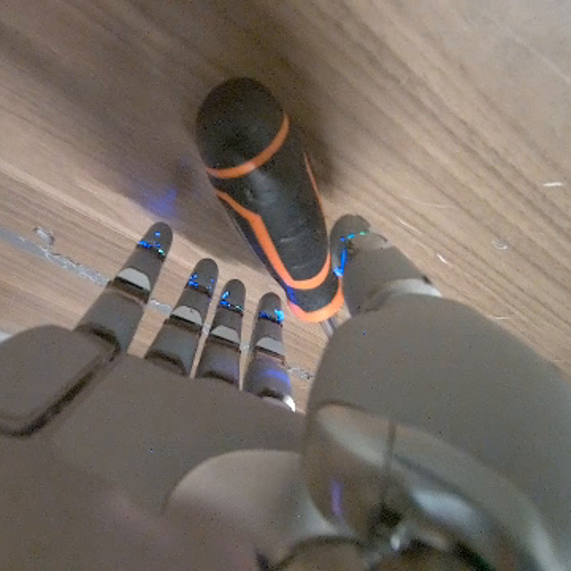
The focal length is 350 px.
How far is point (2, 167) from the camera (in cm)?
19.9
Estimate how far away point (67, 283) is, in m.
0.30
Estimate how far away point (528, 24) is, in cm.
9.9
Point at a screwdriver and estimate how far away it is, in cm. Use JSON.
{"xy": [252, 153], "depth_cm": 11.6}
